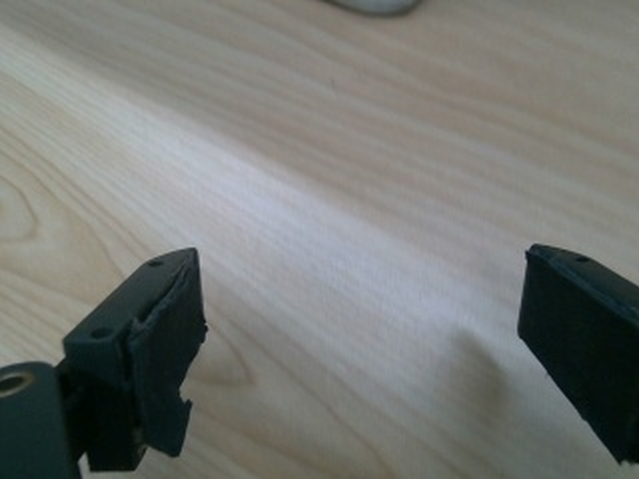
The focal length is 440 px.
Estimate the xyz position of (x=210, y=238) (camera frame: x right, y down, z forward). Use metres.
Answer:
(-0.032, 0.000, 0.128)

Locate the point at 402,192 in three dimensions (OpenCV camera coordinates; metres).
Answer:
(0.026, -0.015, 0.137)

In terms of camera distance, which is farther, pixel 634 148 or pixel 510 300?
pixel 634 148

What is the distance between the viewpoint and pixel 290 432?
0.10m

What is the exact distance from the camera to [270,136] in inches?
5.78

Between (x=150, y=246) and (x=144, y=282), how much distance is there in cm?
5.2

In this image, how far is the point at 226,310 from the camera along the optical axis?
4.67 inches

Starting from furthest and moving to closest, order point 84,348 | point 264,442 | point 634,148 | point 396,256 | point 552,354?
1. point 634,148
2. point 396,256
3. point 264,442
4. point 552,354
5. point 84,348

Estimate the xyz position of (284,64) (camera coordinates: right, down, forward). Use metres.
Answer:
(-0.013, -0.066, 0.165)

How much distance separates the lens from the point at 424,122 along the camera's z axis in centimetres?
15.2

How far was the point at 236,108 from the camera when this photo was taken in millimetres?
152

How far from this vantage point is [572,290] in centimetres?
7.7

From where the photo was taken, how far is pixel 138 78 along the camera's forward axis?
0.16 m

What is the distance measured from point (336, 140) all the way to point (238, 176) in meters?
0.04

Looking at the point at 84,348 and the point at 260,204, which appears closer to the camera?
the point at 84,348

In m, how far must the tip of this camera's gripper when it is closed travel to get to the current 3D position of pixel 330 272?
0.01

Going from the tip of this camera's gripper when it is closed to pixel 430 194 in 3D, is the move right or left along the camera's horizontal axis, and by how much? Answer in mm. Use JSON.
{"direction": "right", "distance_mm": 24}

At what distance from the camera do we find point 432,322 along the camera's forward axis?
11.8cm

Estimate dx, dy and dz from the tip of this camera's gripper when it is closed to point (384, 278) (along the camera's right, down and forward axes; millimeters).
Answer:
(8, 5, 12)

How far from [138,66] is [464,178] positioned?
0.409ft

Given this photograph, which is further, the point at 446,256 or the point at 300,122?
the point at 300,122

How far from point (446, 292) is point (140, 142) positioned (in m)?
0.11

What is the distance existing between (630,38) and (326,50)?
0.13 metres

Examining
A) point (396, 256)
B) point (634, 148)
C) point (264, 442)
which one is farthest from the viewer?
point (634, 148)

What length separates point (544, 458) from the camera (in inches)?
4.09

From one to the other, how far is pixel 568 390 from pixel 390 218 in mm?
68

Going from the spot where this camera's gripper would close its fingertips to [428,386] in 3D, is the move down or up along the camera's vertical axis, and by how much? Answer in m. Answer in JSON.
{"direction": "down", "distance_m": 0.031}
